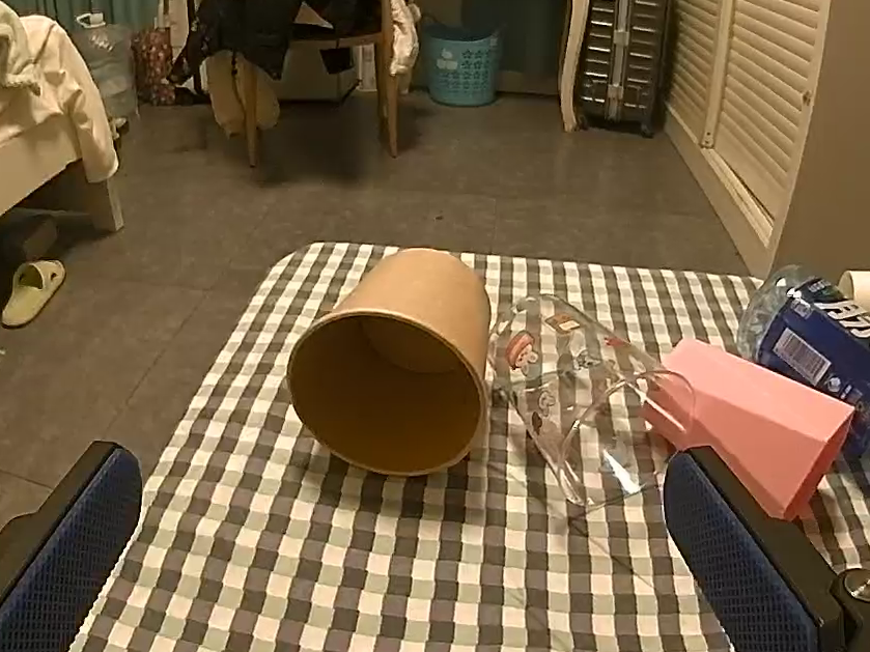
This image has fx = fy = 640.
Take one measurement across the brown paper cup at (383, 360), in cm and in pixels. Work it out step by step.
Real size ≈ 8.7 cm
Endpoints: (290, 358), (485, 363)
Size in the image = √((485 − 290)² + (363 − 358)²) = 195 px
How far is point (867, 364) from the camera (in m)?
0.263
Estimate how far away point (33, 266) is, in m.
1.325
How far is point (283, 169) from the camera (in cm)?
195.9
